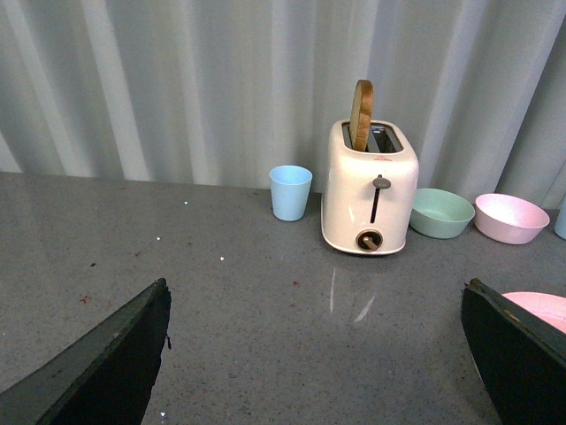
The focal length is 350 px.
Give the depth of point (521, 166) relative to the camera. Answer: About 0.686 meters.
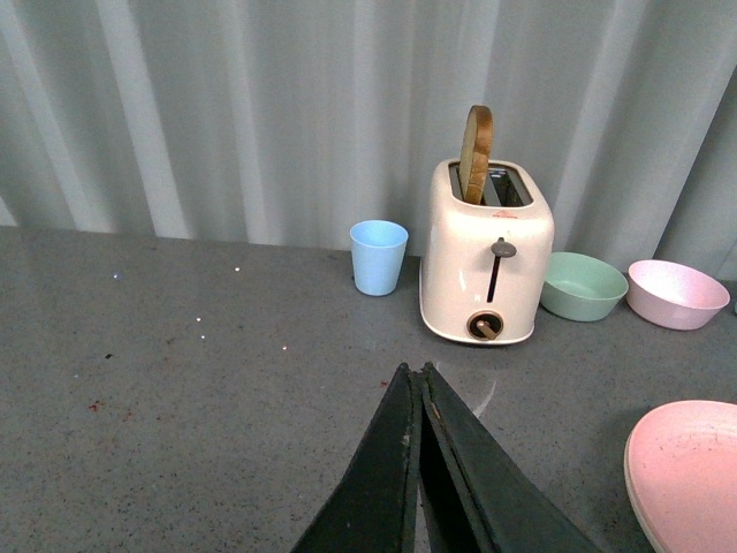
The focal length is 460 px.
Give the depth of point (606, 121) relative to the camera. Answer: About 0.600 meters.
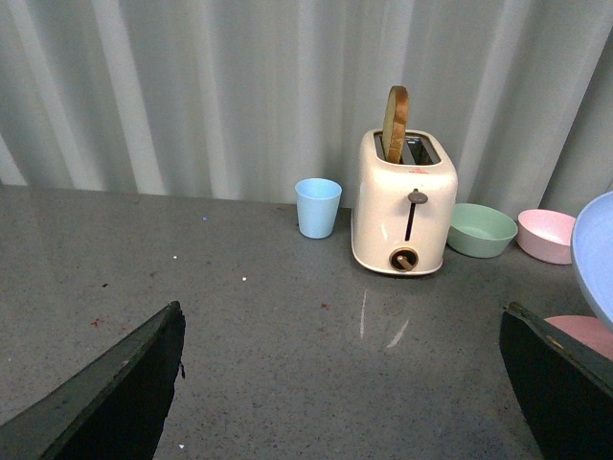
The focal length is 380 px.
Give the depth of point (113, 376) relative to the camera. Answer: About 0.070 meters.
